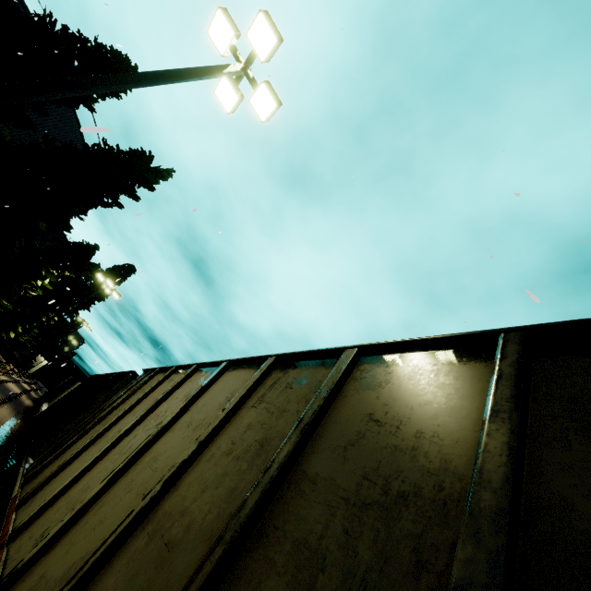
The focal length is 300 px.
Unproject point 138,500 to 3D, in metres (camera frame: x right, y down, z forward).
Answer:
(-1.34, 1.75, 2.52)

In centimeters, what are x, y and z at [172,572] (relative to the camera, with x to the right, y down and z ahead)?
(-69, 156, 166)

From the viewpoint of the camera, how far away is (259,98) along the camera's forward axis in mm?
7539

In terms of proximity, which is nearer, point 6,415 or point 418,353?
point 418,353

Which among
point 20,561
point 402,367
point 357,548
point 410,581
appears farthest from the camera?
point 20,561

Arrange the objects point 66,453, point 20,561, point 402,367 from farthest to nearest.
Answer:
point 66,453 → point 20,561 → point 402,367

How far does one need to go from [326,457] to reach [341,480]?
20cm

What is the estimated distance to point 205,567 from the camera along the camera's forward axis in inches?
57.6

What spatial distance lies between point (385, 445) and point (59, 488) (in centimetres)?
431

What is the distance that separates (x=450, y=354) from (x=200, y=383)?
349 centimetres

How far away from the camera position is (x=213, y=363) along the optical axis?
454 cm

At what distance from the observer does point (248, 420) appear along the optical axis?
8.55 ft

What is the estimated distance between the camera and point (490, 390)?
4.57 feet

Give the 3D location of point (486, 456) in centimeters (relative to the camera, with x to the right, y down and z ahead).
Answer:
(75, 63, 116)

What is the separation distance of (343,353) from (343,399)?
0.48 metres

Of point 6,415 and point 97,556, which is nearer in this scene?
point 97,556

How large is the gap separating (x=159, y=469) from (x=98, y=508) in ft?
2.36

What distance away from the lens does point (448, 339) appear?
1879mm

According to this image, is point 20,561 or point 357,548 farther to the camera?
point 20,561

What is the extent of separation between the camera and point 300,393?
98.1 inches

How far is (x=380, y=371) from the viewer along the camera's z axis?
2.12 m

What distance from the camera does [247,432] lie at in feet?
8.03

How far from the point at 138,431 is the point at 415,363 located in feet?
12.8
